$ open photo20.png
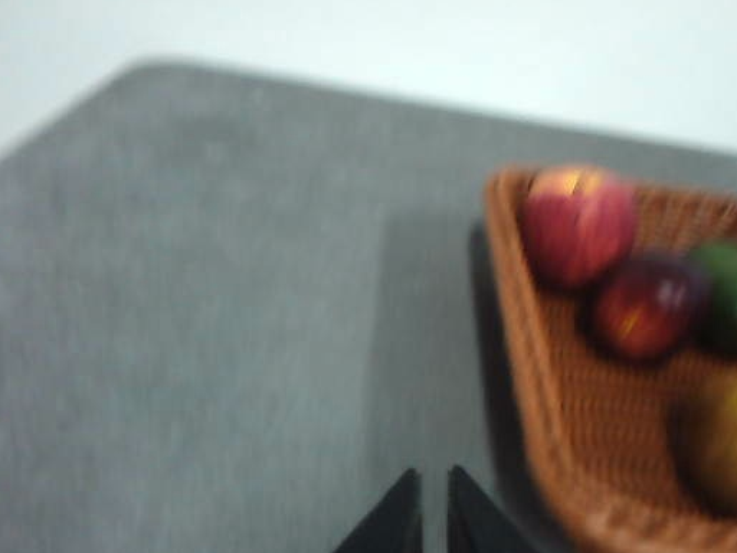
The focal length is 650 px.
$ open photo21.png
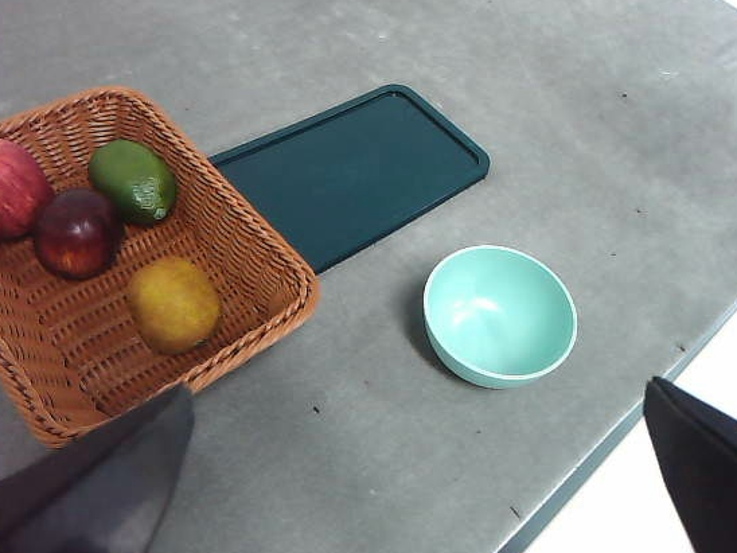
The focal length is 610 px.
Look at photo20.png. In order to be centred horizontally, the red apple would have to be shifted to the left.
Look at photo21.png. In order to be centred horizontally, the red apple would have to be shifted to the right.
